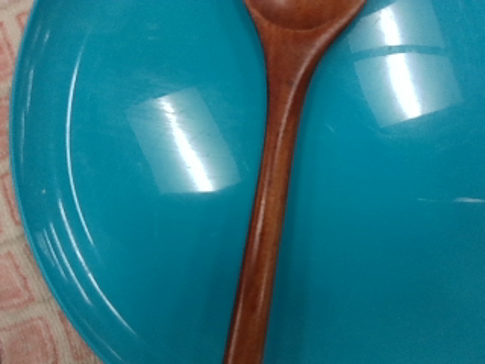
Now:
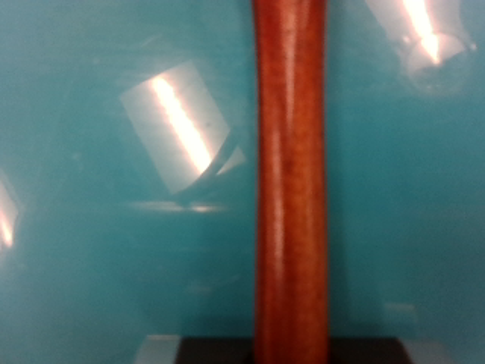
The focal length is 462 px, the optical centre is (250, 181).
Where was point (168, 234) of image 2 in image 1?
[183, 207]
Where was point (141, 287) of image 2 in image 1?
[166, 233]
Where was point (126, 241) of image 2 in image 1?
[161, 209]
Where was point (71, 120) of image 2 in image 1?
[139, 145]
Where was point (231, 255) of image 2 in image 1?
[213, 221]
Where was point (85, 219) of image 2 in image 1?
[141, 196]
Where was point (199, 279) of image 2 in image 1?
[196, 232]
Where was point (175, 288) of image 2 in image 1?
[183, 235]
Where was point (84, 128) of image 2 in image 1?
[145, 149]
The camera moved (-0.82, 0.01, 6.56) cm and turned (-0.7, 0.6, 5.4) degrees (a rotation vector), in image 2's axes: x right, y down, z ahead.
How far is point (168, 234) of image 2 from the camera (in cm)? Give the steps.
Match in image 1: (183, 207)
Lens distortion: small
With the camera's turn undone = (183, 207) rotated by (0.7, -0.6, -5.4) degrees = (181, 208)
Disparity in y = 208 - 234 = -26 px
Pixels from centre = 208 - 181 = 27 px
Depth = (focal length * move down - pixels from centre * move ahead) / disparity = (462 * 0.01 - 27 * 6.56) / (-26) = (4.62 - 177.12) / (-26) = -172.5 / (-26) = 6.6 cm
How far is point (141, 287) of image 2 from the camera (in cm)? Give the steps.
Match in image 1: (166, 233)
Lens distortion: small
With the camera's turn undone = (166, 233) rotated by (0.7, -0.6, -5.4) degrees = (166, 235)
Disparity in y = 235 - 287 = -52 px
Pixels from centre = 235 - 181 = 54 px
Depth = (focal length * move down - pixels from centre * move ahead) / disparity = (462 * 0.01 - 54 * 6.56) / (-52) = (4.62 - 354.24) / (-52) = -349.62 / (-52) = 6.7 cm
